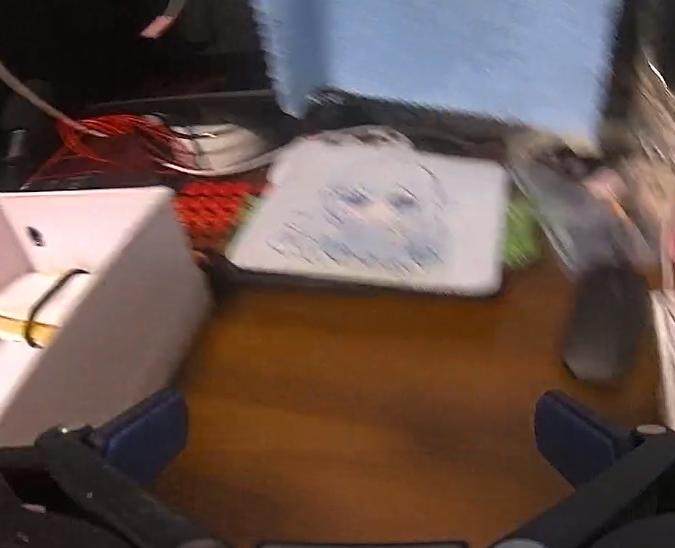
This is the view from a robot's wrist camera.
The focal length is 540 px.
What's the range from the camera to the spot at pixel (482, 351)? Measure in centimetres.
37.3 centimetres.
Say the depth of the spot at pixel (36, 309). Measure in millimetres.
403 millimetres.
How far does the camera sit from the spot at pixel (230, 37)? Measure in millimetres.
491 millimetres.
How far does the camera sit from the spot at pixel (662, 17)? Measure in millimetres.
410 millimetres.
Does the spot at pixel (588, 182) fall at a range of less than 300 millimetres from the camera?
No.
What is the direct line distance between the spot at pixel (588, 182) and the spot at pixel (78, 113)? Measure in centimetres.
53.9 centimetres.
